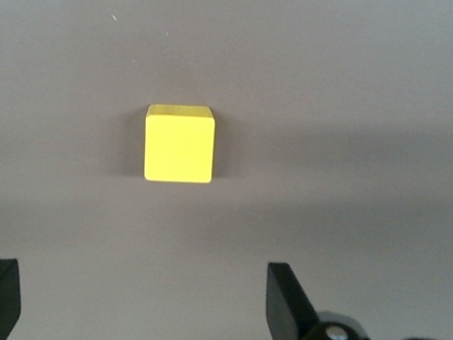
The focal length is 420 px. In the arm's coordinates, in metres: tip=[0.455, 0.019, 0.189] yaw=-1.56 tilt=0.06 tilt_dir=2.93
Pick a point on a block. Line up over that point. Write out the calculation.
Block: at (178, 144)
Going straight down, the gripper lands at: (160, 167)
Offset right in the image ≈ 0.013 m
Offset up in the image ≈ 0.017 m
Image right, in the arm's axes = (cos(yaw), sin(yaw)) = (cos(-1.56), sin(-1.56)) = (0.011, -1.000)
Image up, in the arm's axes = (-sin(yaw), cos(yaw)) = (1.000, 0.011)
Move = offset right · image right + offset up · image up = 0.013 · (0.011, -1.000) + 0.017 · (1.000, 0.011) = (0.017, -0.013) m
New position = tip + move = (0.455, 0.019) + (0.017, -0.013) = (0.472, 0.006) m
Length of the move = √(0.017² + (-0.013)²) = 0.021 m
Lined up to begin with (within 0.02 m)? 0.021 ≥ 0.02, so no
